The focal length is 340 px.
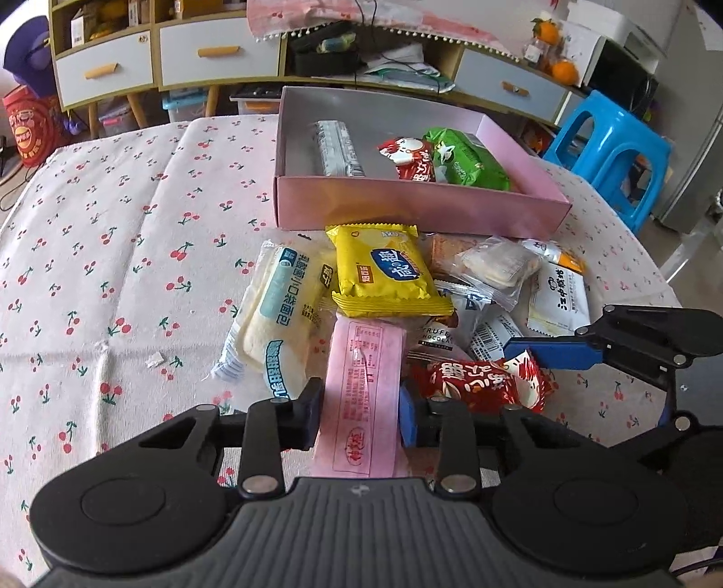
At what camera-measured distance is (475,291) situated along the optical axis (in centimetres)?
19.2

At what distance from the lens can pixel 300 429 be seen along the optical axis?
0.318 ft

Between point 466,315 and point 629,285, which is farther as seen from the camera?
point 629,285

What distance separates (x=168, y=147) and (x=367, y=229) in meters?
0.24

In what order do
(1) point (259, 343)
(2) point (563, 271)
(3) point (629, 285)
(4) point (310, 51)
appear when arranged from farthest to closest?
1. (4) point (310, 51)
2. (3) point (629, 285)
3. (2) point (563, 271)
4. (1) point (259, 343)

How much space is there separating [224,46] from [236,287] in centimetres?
92.1

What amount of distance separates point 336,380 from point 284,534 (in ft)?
0.32

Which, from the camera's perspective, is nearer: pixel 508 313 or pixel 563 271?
pixel 508 313

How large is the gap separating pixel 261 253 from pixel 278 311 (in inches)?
2.03

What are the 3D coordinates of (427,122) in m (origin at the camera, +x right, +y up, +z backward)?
(0.084, 0.225, -0.360)

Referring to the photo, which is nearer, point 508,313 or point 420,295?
point 420,295

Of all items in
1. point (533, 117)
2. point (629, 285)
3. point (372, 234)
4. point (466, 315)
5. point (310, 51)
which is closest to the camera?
point (466, 315)

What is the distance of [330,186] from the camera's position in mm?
207

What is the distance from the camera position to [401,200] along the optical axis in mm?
225

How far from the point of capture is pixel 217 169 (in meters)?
0.27

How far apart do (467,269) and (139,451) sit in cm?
18.3

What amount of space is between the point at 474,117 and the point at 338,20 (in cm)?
68.1

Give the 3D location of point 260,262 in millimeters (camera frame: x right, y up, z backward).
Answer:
(-58, 27, -192)

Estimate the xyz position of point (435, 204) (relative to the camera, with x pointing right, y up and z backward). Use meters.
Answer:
(0.056, 0.074, -0.232)

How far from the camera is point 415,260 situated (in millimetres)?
195

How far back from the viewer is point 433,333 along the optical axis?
180 mm

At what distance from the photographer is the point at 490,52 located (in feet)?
2.58

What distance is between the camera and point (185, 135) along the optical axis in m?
0.30
